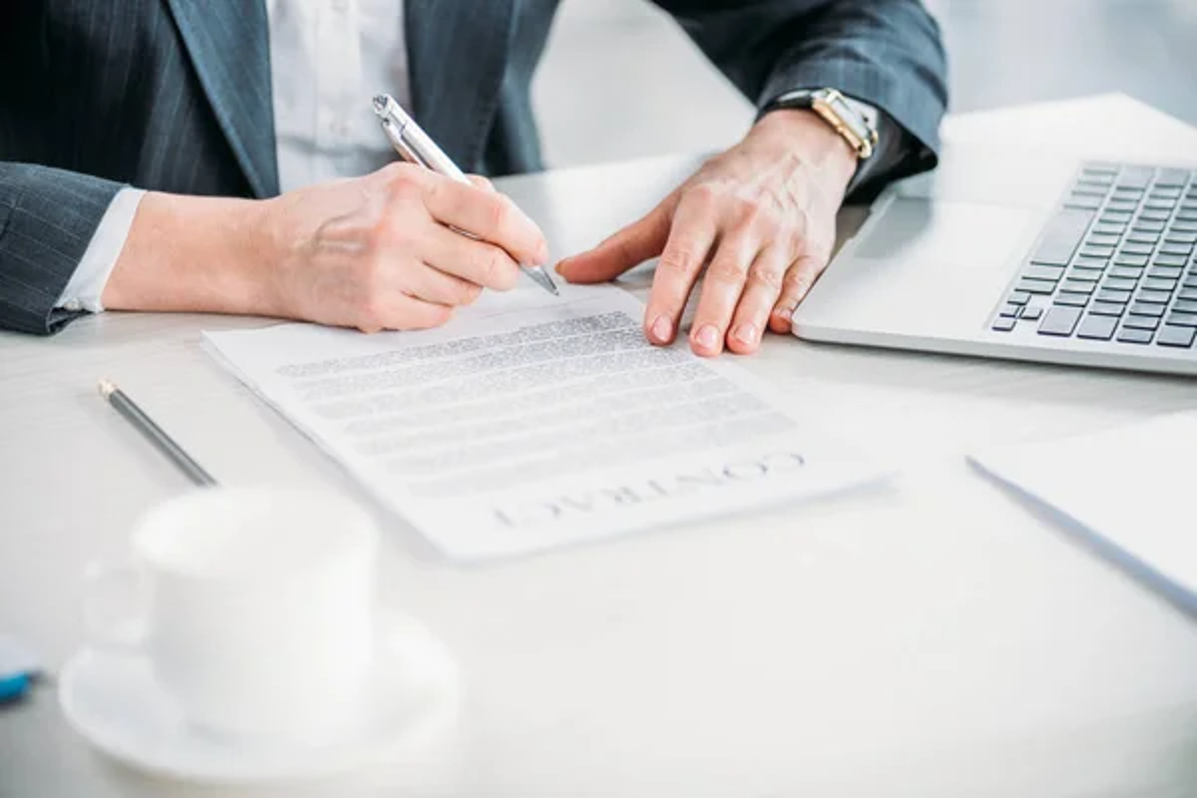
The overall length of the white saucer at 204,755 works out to 0.143 meters.
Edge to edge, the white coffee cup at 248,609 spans 0.106 meters.
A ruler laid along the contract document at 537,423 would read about 0.309 meters.
